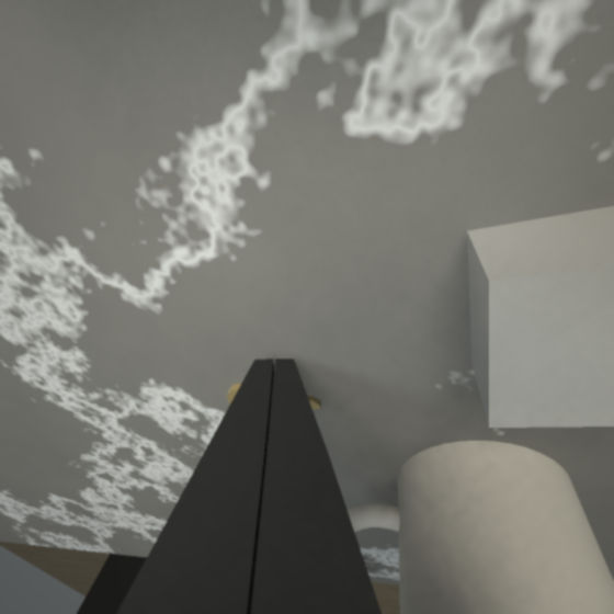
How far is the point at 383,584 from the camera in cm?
225.9

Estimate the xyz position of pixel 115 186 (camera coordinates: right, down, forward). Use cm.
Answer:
(-6.1, -3.8, 11.0)

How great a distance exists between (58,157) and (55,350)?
0.327 feet

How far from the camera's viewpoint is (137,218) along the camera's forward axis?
116 millimetres

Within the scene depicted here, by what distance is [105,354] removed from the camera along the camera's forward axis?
0.162 meters

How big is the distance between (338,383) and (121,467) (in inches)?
6.94

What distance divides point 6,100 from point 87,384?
0.424 ft

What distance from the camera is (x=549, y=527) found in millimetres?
119

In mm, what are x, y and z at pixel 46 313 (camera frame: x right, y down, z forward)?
(-114, 3, 152)

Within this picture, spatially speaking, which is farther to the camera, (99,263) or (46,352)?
(46,352)

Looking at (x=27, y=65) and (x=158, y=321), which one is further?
(x=158, y=321)

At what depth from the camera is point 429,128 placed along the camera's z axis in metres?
0.085

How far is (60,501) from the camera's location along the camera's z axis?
0.947ft

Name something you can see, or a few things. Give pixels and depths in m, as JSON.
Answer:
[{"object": "mug", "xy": [491, 534], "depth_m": 0.119}, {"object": "block", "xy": [544, 320], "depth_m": 0.079}]

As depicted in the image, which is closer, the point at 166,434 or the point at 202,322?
the point at 202,322

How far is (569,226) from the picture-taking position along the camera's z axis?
0.278 feet

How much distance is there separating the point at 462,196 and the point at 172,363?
13.2 centimetres

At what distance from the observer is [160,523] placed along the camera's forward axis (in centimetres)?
27.4
